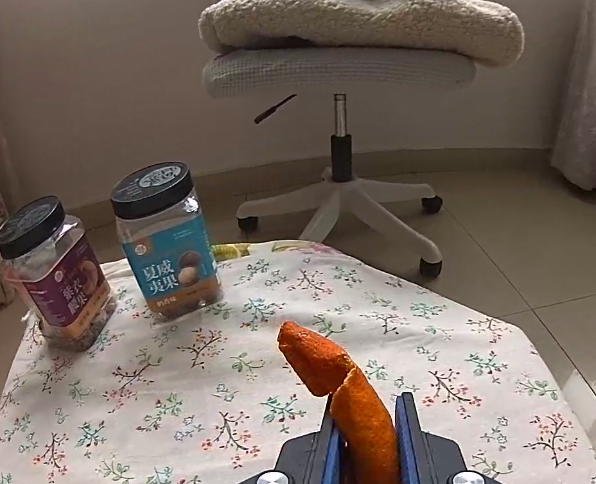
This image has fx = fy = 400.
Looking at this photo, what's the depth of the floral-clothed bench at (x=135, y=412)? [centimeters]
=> I'd say 34.2 centimeters.
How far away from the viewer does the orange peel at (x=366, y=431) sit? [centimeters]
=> The orange peel at (x=366, y=431) sits about 9.0 centimeters away.
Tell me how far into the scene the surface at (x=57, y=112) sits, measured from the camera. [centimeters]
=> Somewhere near 109.0 centimeters.
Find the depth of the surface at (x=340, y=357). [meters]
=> About 0.103 meters from the camera.
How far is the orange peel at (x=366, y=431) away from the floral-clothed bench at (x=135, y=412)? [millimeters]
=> approx 331 millimeters
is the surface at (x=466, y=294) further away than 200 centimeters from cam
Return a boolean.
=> False
